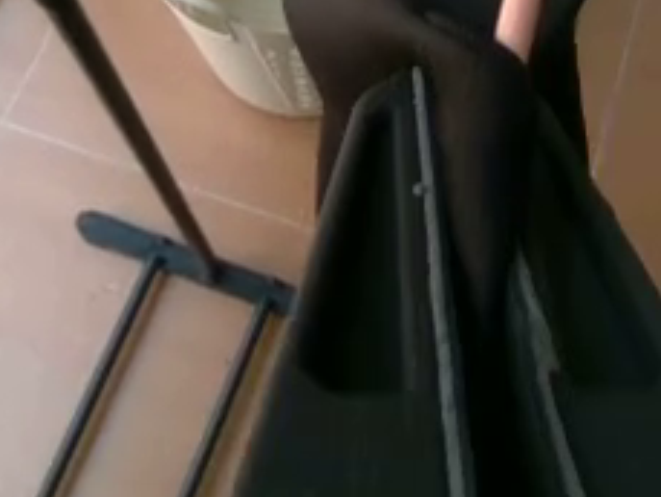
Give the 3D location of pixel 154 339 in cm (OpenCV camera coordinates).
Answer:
(-22.8, 11.5, 125.3)

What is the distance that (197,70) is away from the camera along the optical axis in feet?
4.485

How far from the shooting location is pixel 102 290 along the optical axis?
127.1cm

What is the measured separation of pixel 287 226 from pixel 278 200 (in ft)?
0.131

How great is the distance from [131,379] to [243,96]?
0.411 metres

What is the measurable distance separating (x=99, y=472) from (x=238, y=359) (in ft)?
0.706

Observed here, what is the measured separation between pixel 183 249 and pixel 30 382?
254mm

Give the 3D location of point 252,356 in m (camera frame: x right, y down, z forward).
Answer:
(-0.099, 0.137, 1.240)

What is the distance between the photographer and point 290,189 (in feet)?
4.296

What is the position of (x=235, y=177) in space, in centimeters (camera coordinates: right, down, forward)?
(-13.2, -10.2, 131.9)

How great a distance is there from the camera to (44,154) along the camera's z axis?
1331 millimetres

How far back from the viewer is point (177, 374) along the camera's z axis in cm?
124.1

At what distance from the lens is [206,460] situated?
120.8 cm

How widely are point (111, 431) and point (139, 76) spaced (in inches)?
19.72

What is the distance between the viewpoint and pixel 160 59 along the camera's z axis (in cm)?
137.4

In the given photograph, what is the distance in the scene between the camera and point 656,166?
1.275 m

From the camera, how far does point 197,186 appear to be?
131.6 centimetres
